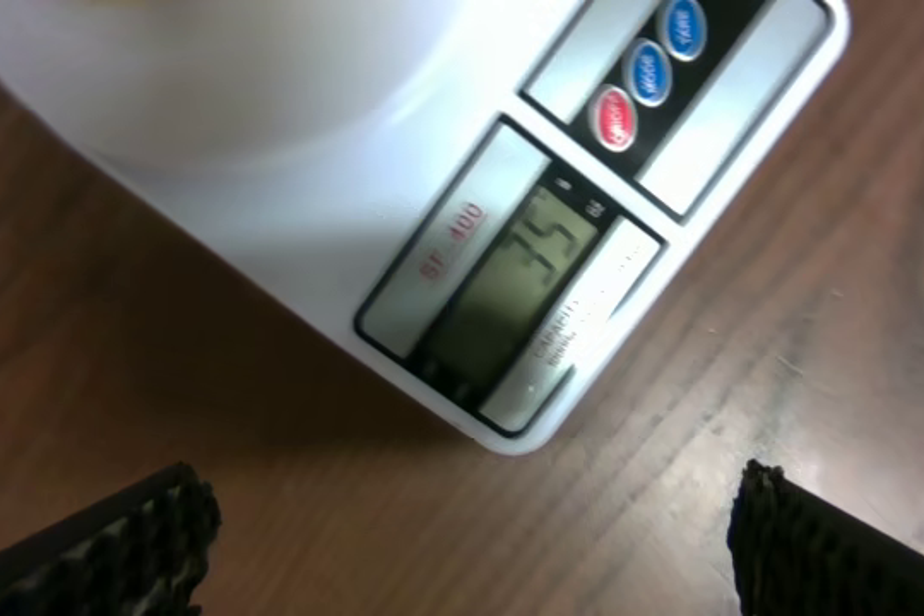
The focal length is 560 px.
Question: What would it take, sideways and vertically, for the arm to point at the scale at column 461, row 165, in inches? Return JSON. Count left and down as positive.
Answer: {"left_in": 0.1, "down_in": -1.7}

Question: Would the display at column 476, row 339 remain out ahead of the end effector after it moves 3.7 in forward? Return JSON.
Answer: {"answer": false}

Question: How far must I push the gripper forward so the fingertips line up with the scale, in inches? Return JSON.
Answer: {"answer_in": 2.8}

